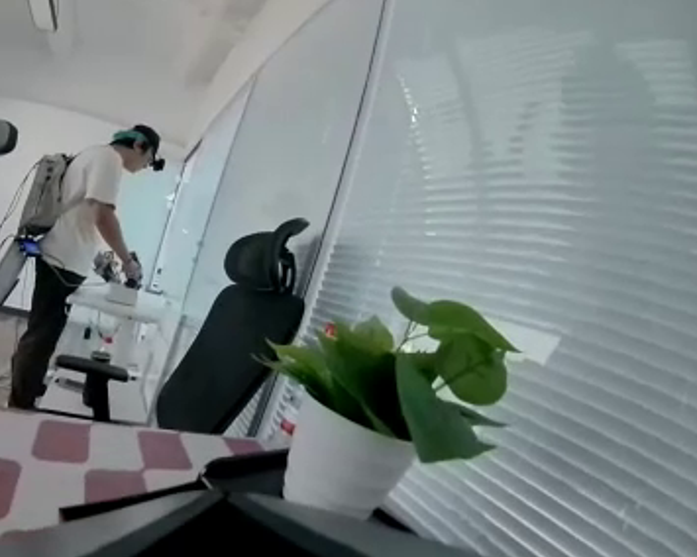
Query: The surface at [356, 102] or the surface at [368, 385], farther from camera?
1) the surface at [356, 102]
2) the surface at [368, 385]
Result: 1
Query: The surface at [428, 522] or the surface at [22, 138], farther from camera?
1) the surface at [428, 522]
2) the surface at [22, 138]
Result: 2
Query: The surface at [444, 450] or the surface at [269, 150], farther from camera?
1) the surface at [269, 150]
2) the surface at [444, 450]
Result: 1
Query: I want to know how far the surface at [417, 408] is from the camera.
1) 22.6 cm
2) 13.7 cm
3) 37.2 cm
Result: 2
